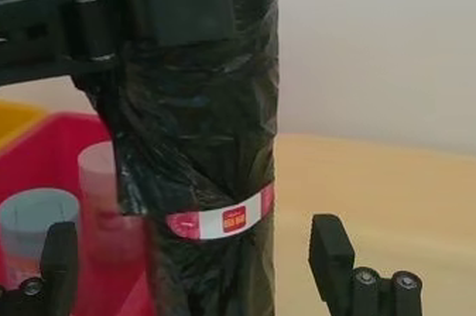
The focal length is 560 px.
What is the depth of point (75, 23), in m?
0.123
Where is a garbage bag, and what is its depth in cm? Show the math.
Pixel: (188, 113)
Endpoints: (99, 113), (276, 113)
Size in pixels = 276 - 99 = 177 px
Physical size ≈ 5.2 cm
Depth = focal length * physical size / size in pixels = 560 * 5.2 / 177 = 16.5 cm
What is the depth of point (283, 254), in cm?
42.6
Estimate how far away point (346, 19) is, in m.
0.472
